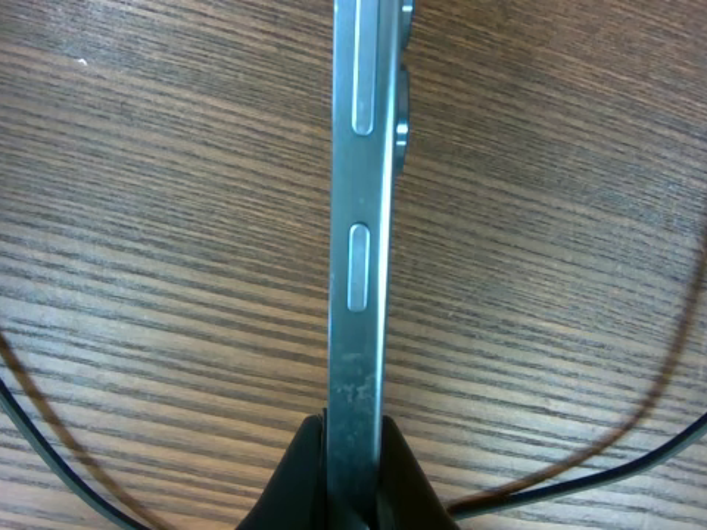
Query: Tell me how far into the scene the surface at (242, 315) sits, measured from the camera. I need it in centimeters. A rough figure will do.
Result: Depth: 14 centimeters.
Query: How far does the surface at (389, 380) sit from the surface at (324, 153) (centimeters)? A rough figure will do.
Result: Approximately 7 centimeters.
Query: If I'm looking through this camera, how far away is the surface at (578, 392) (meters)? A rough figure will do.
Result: I'd say 0.15 meters.
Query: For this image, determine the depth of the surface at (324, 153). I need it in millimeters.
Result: The surface at (324, 153) sits about 124 millimeters away.
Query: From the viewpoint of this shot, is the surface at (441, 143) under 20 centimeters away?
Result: Yes.
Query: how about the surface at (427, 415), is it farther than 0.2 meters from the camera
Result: No.
